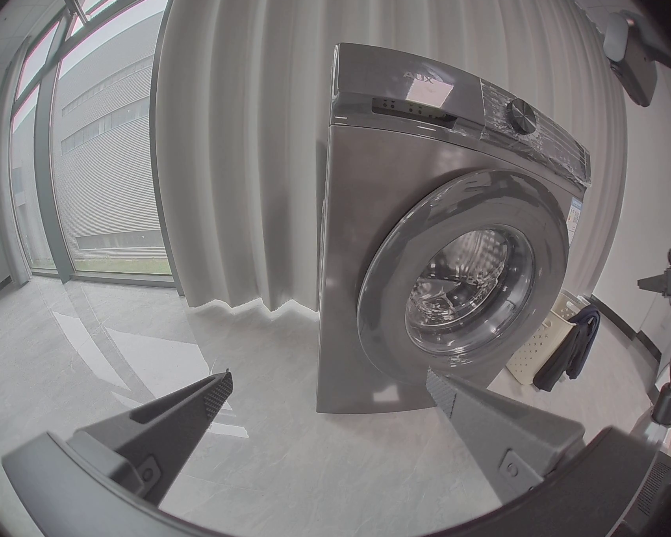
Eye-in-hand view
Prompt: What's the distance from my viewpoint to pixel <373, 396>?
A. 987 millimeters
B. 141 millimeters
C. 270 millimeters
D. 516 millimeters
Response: D

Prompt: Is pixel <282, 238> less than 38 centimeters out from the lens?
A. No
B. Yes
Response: A

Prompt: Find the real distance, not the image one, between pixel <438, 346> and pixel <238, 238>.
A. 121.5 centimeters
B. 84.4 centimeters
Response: B

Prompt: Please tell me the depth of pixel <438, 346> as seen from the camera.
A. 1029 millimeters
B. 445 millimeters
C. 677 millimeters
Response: B

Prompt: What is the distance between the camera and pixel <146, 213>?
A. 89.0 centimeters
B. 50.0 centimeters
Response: A

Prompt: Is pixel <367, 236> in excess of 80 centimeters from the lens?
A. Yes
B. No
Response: B

